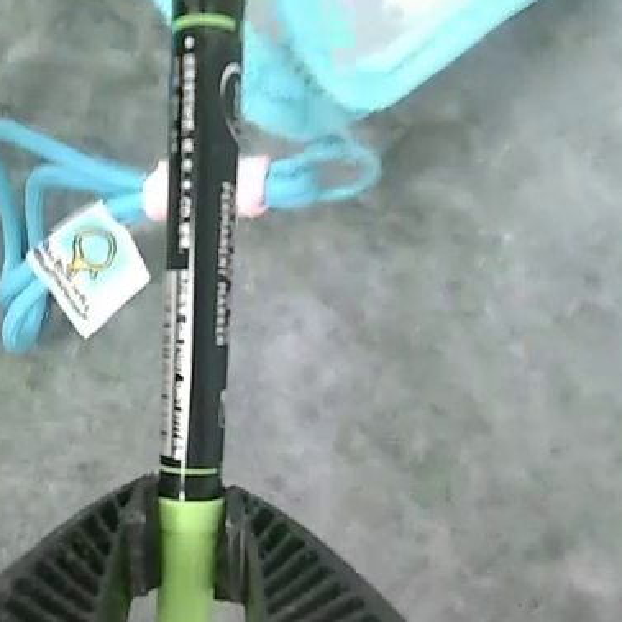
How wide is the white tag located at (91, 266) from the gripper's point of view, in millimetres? It's about 33 millimetres across.
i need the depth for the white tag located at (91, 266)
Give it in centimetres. Around 24.5 centimetres.
